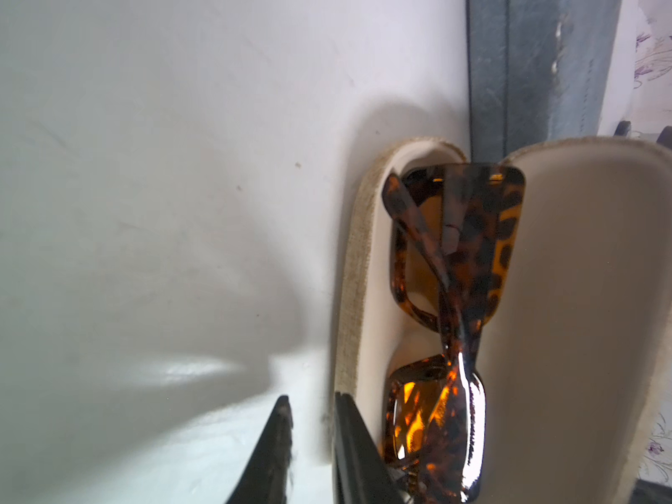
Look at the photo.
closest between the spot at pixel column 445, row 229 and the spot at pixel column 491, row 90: The spot at pixel column 445, row 229.
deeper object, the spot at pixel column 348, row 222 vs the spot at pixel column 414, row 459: The spot at pixel column 414, row 459.
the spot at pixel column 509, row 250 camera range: 0.099 m.
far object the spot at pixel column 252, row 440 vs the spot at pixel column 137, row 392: The spot at pixel column 252, row 440.
